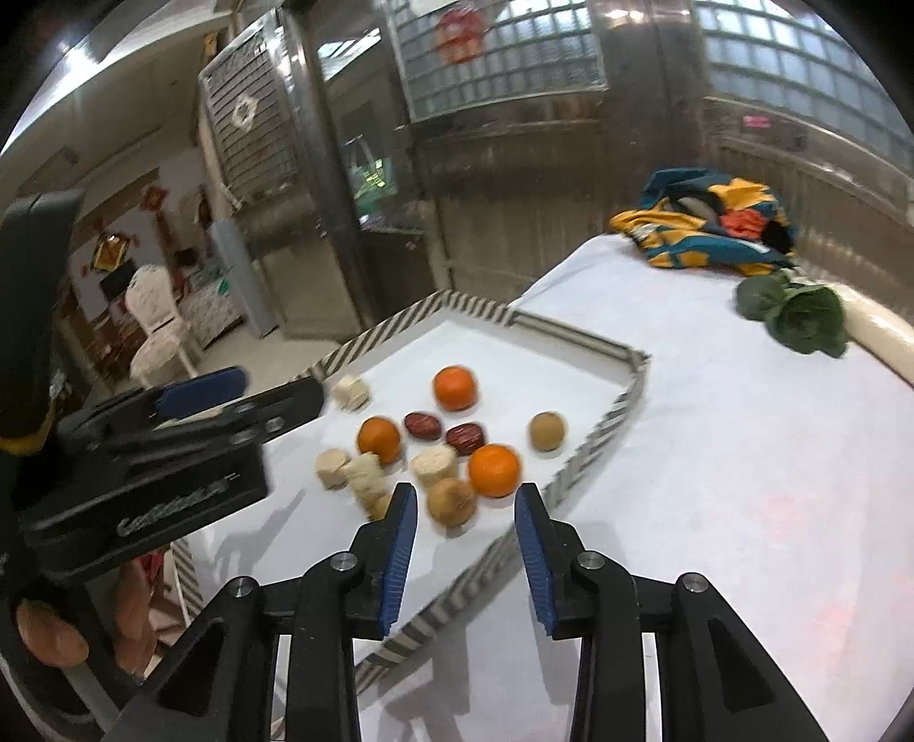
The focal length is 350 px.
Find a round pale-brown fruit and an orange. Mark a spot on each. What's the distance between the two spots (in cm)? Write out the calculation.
Round pale-brown fruit: at (453, 501), depth ≈ 18.7 cm
Orange: at (494, 470), depth ≈ 19.2 cm
Difference in the image plane ≈ 2.8 cm
Depth difference = 19.2 − 18.7 = 0.5 cm
Distance = √(difference in the image plane² + depth difference²) = √(2.8² + 0.5²) = 2.8 cm
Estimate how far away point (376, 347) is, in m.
0.330
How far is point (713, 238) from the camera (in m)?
0.349
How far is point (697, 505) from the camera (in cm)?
17.2
